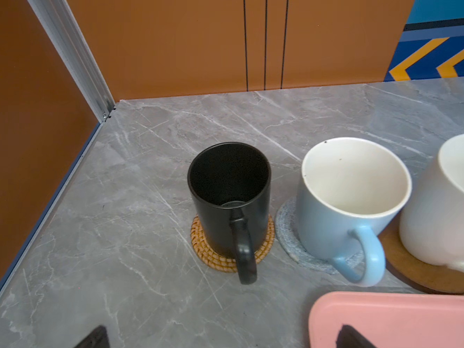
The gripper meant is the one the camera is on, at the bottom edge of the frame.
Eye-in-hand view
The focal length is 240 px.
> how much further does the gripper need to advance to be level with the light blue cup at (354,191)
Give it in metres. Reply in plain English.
To be level with the light blue cup at (354,191), the gripper must still advance 0.165 metres.
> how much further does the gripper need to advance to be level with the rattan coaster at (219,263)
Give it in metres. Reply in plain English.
To be level with the rattan coaster at (219,263), the gripper must still advance 0.159 metres.
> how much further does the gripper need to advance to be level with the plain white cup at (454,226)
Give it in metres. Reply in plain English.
To be level with the plain white cup at (454,226), the gripper must still advance 0.098 metres.
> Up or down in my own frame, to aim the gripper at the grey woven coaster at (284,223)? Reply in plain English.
For pointing at the grey woven coaster at (284,223), the required vertical shift in the tool frame is down.
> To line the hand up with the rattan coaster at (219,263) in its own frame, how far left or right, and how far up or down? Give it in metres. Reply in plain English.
The sideways and vertical offset from the gripper's axis to the rattan coaster at (219,263) is 0.003 metres to the left and 0.093 metres down.
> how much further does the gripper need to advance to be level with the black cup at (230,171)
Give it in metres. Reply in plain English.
To be level with the black cup at (230,171), the gripper must still advance 0.196 metres.
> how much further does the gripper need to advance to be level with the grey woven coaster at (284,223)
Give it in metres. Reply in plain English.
To be level with the grey woven coaster at (284,223), the gripper must still advance 0.193 metres.
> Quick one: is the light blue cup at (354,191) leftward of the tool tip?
No
